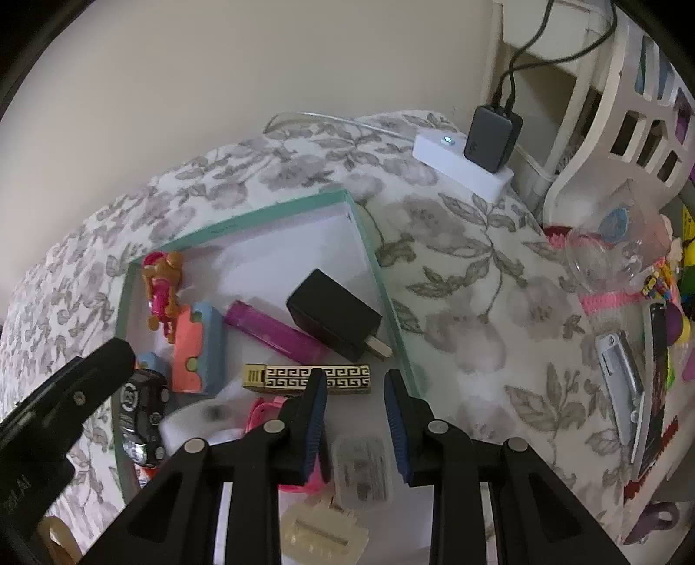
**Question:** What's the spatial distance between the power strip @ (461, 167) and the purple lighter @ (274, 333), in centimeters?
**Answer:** 24.9 centimeters.

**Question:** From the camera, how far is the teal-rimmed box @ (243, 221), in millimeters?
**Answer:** 214 millimeters.

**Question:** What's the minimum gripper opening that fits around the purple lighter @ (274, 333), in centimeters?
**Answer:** 1.9 centimeters.

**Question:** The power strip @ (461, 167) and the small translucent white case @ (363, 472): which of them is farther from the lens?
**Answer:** The power strip.

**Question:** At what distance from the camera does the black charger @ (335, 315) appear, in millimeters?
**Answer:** 152 millimeters.

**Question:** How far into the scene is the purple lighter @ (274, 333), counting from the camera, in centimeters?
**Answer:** 17.9 centimeters.

